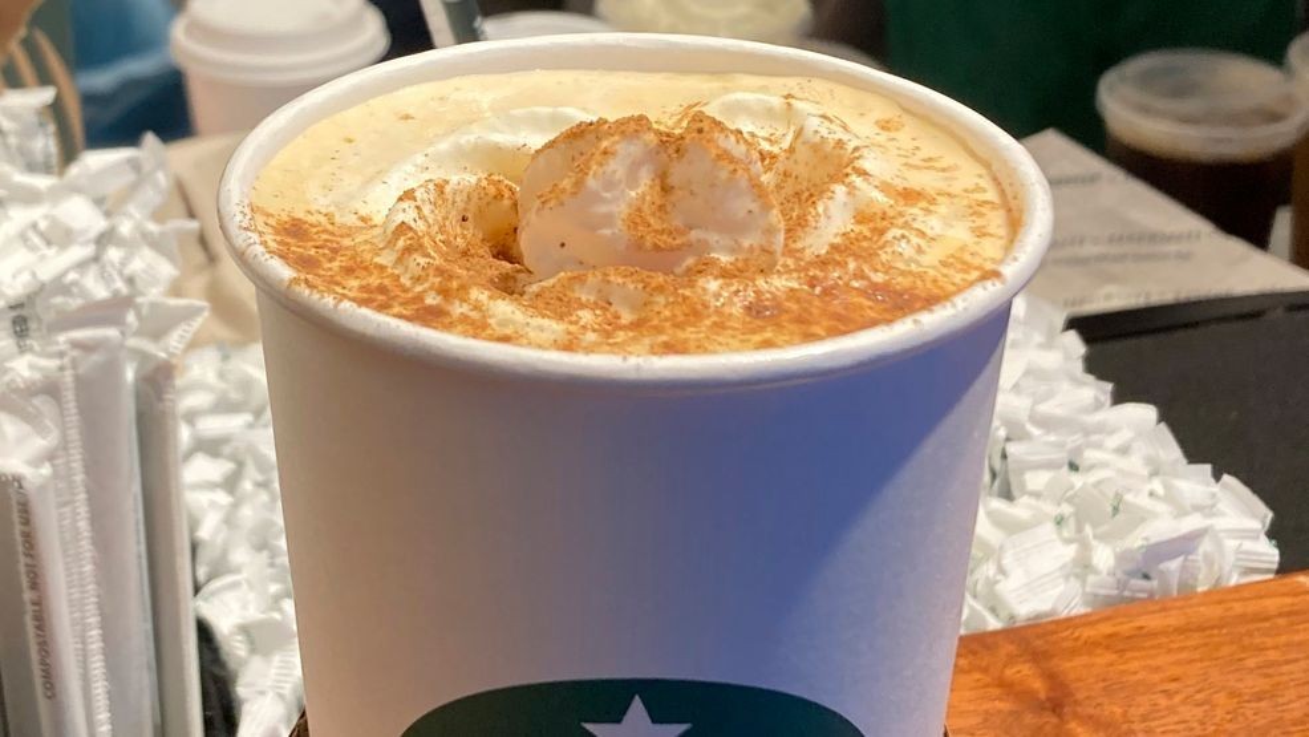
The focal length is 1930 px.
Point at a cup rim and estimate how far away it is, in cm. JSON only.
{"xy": [643, 365], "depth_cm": 19.9}
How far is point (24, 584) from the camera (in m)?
0.262
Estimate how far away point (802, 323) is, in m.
0.212
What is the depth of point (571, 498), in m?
0.207
